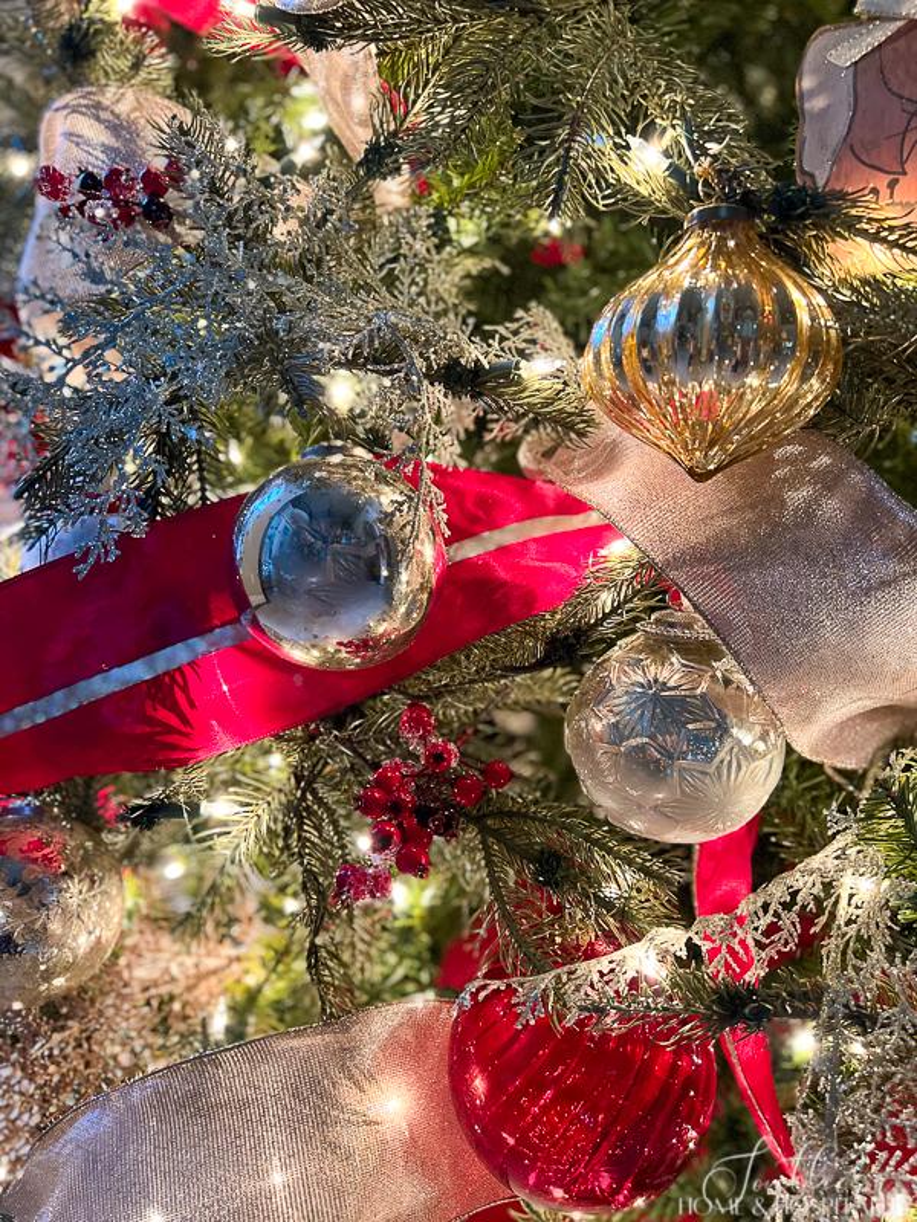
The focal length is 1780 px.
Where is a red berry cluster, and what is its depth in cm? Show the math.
Position in the image: (419, 799)
Edges: (340, 900), (457, 744)
Size in the image = sqrt((457 - 340)^2 + (900 - 744)^2) = 195 px
Actual size: about 7.7 cm
Distance = focal length * actual size / size in the image = 1780 * 7.7 / 195 = 70.3 cm
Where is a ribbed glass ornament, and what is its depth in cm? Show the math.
Position in the image: (578, 1105)
Edges: (450, 1071), (700, 1135)
Size in the image = sqrt((700 - 450)^2 + (1135 - 1071)^2) = 258 px
Actual size: about 9.5 cm
Distance = focal length * actual size / size in the image = 1780 * 9.5 / 258 = 65.5 cm
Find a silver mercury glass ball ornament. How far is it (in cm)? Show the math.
Position in the image: (673, 733)
Edges: (630, 639), (719, 834)
Size in the image = sqrt((719 - 630)^2 + (834 - 639)^2) = 214 px
Actual size: about 7.9 cm
Distance = focal length * actual size / size in the image = 1780 * 7.9 / 214 = 65.7 cm
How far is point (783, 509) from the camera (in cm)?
63.2
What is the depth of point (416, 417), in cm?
61.1
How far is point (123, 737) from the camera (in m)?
0.667
